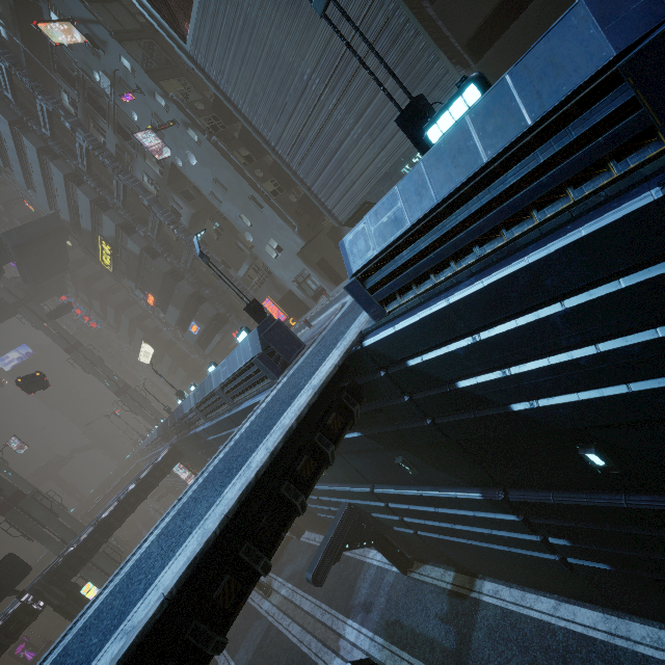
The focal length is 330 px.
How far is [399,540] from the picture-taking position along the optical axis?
16812 mm

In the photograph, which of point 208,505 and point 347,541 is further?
point 347,541

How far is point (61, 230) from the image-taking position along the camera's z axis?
38000 mm

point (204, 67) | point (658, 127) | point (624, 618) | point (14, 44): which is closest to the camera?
point (658, 127)

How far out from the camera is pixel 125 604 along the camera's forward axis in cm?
590

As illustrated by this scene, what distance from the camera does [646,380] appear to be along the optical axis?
5.29 m

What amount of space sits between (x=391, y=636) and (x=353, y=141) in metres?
23.3

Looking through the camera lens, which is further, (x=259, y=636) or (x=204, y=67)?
(x=259, y=636)

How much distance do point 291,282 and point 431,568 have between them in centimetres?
2132

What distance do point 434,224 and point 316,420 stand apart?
514cm

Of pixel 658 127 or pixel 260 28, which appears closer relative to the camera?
pixel 658 127

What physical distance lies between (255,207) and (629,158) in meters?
23.7

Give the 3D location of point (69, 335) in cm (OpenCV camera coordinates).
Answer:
(-3827, 38, 4831)

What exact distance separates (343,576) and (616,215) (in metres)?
22.8

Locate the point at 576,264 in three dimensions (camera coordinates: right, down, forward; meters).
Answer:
(3.44, -0.96, 4.69)

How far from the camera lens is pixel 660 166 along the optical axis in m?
3.96

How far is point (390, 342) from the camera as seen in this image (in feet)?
25.1

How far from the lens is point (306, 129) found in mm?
17281

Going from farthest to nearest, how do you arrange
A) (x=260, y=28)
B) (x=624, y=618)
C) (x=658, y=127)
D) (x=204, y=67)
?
(x=204, y=67), (x=260, y=28), (x=624, y=618), (x=658, y=127)

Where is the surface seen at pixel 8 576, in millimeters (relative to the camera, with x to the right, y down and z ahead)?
(-22085, 16626, 22688)

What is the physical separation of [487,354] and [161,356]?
63.4m

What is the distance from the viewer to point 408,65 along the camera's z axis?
44.0 feet

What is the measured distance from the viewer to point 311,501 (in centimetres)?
1989
